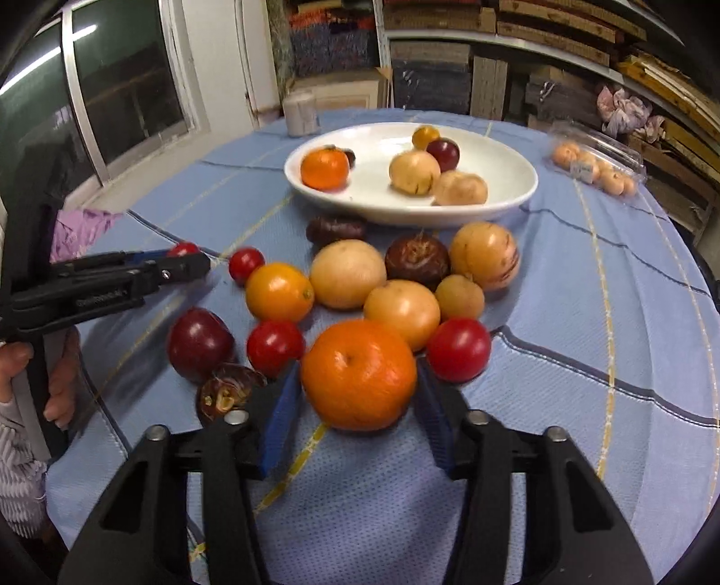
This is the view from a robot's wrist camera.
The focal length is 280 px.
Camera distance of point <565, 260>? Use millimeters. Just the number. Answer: 177
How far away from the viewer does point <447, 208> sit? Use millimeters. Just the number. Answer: 167
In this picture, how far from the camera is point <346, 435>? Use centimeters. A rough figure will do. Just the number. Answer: 12
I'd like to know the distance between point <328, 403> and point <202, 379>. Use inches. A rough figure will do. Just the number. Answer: 3
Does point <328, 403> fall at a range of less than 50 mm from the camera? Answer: no
